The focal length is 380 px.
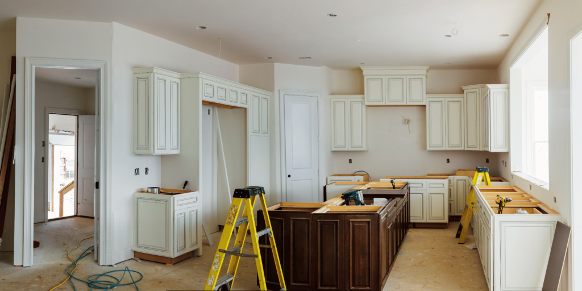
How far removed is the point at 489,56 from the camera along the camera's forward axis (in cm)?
657

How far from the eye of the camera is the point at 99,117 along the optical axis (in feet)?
15.7

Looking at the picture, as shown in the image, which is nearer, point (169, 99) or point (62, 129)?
point (169, 99)

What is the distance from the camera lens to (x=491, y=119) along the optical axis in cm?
623

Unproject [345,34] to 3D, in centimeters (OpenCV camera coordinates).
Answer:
(76, -156, 531)

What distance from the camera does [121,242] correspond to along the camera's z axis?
189 inches

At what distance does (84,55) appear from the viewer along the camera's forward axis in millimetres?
4656

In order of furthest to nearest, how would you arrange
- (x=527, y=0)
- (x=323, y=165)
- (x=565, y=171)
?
(x=323, y=165) → (x=527, y=0) → (x=565, y=171)

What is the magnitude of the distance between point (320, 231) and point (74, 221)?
20.1ft

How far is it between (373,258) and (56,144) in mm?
7983

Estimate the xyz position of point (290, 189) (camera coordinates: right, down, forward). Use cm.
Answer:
(-2, 82, 706)

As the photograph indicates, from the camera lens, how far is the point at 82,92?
820 cm

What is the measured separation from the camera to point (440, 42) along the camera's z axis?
570 centimetres

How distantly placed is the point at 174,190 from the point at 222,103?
1.46 m

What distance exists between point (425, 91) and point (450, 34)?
2.56 meters

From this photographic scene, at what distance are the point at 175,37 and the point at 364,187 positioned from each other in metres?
3.58

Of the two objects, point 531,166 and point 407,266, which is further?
point 531,166

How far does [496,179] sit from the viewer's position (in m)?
6.56

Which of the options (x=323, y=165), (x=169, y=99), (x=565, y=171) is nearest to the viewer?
(x=565, y=171)

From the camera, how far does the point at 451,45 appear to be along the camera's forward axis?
5.89m

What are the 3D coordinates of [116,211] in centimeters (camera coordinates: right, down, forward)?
(-220, 83, 474)

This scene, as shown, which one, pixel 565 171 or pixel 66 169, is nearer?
pixel 565 171

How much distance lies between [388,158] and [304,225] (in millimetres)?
4772
